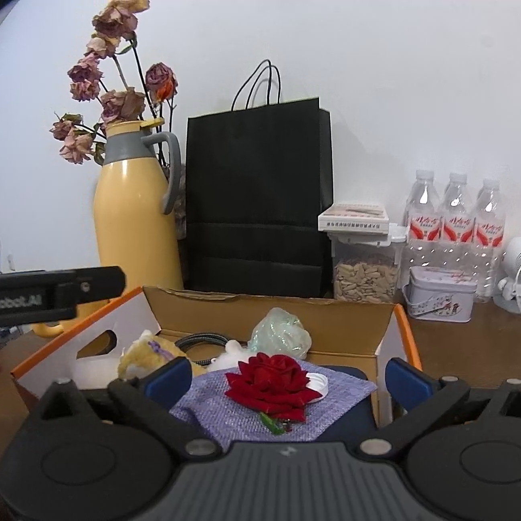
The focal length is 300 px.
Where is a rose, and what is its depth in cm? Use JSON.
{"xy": [269, 386], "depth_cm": 17.3}
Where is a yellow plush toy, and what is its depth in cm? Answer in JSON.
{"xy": [149, 351], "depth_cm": 19.4}
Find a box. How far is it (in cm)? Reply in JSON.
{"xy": [363, 337], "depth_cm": 32.7}
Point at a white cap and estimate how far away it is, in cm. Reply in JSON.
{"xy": [421, 174], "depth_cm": 44.2}
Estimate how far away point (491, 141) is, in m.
0.403
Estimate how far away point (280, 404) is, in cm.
16.9
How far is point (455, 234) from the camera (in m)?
0.442
